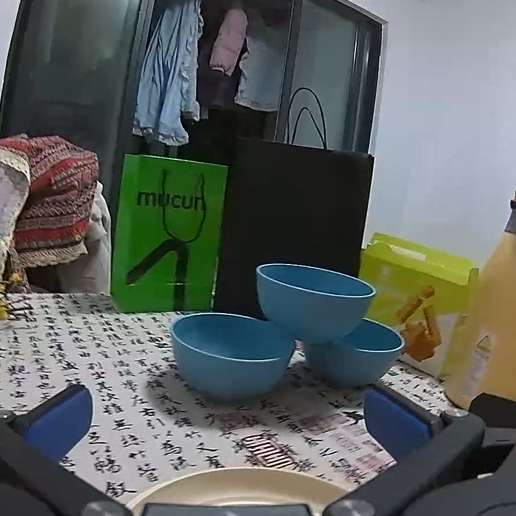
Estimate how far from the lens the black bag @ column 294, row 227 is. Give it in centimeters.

around 76.6 cm

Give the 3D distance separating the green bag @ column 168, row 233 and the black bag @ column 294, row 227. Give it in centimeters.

around 22.5 cm

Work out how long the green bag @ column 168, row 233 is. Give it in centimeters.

around 27.3 cm

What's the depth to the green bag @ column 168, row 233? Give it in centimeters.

around 73.5 cm

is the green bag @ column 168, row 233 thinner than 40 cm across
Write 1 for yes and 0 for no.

1

